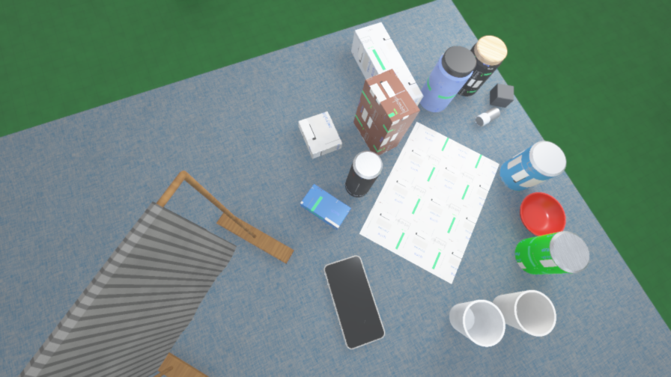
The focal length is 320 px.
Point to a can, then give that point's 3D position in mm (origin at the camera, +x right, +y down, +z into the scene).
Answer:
[363,173], at (49, -25, 552)

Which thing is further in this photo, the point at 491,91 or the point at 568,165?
the point at 568,165

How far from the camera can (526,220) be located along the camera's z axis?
69.2 centimetres

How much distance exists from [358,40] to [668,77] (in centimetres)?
228.1

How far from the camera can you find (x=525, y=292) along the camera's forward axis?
22.07 inches

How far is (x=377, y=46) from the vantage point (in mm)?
710

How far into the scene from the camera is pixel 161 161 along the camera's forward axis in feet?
2.186

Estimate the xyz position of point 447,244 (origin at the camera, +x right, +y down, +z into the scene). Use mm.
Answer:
(233, 118, 666)

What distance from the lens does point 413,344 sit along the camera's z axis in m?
0.606

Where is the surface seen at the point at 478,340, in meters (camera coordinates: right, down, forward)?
(0.249, 0.266, 0.558)

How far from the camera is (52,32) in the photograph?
164.7 cm

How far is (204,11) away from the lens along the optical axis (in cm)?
176.1

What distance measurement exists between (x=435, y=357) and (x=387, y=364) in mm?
93

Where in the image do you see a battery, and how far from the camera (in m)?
(487, 117), 0.732 m

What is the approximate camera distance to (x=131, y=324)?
304 millimetres

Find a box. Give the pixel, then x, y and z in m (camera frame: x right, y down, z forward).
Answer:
(325,206), at (-0.020, 0.037, 0.640)

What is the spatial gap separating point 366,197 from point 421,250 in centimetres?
15.7

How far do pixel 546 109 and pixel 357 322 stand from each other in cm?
175.4

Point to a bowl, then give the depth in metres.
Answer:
[542, 214], 0.699 metres

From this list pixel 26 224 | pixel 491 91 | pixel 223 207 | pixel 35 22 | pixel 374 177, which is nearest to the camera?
pixel 223 207
